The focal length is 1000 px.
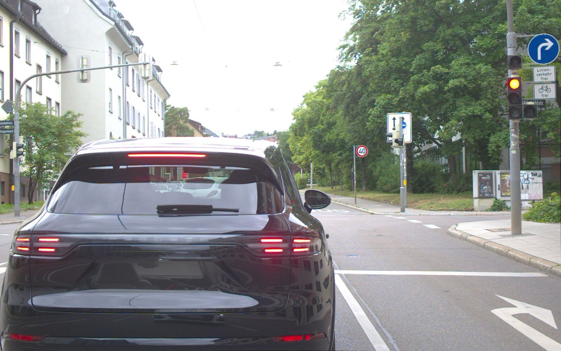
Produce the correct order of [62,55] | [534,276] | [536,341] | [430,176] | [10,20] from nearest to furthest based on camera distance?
[536,341]
[534,276]
[10,20]
[430,176]
[62,55]

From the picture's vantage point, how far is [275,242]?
5431 mm

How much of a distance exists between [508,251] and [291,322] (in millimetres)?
12211

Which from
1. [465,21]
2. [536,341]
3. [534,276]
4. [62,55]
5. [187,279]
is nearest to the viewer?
[187,279]

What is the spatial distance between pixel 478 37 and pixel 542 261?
1123 inches

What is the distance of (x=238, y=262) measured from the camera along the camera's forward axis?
5.36 m

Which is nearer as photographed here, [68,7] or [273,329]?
[273,329]

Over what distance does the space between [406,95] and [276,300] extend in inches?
1547

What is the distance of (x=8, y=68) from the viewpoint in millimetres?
52269

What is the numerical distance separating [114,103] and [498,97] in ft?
113

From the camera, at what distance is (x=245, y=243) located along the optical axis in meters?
5.37

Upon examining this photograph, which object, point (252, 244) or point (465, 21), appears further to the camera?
point (465, 21)

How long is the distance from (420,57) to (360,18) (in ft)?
38.5

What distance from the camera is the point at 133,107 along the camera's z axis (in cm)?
7707

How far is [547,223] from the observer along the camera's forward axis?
2265 cm

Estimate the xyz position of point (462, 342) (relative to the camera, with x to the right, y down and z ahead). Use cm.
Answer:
(160, 147, 872)

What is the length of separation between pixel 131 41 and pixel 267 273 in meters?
70.0

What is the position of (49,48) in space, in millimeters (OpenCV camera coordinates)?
(-14160, -7593, 61886)

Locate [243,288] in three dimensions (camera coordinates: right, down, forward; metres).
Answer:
(-0.19, 0.60, 5.25)

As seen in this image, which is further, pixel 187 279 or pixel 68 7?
pixel 68 7

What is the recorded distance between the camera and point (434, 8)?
4237 cm

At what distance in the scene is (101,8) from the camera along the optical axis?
6871 centimetres

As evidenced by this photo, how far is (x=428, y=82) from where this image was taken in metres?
41.8
